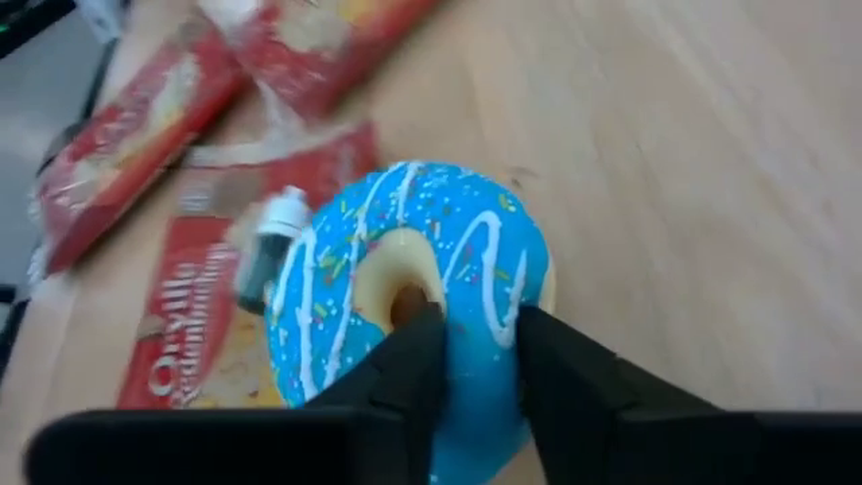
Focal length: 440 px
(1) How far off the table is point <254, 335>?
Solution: ~0.016m
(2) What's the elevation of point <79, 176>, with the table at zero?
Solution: ~0.017m
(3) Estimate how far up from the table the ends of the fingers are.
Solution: ~0.025m
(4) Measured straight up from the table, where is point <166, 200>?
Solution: ~0.000m
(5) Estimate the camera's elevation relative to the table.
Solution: ~0.127m
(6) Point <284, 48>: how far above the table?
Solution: ~0.020m
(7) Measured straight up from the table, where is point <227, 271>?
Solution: ~0.017m
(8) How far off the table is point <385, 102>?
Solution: ~0.000m
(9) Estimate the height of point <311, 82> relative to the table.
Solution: ~0.016m
